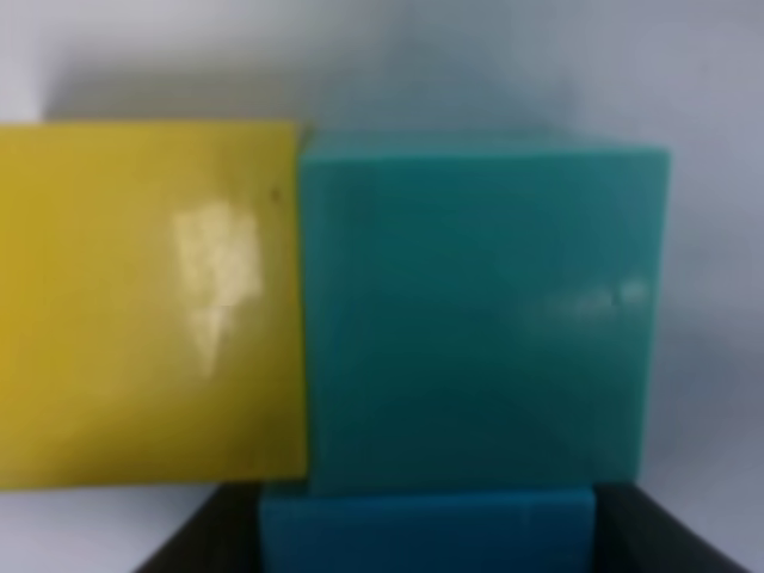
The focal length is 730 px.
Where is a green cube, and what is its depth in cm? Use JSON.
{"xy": [478, 310], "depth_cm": 8.3}
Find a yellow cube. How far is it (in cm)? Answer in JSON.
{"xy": [151, 305], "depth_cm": 8.1}
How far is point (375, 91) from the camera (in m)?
0.109
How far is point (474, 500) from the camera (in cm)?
9.2
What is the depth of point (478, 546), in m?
0.094
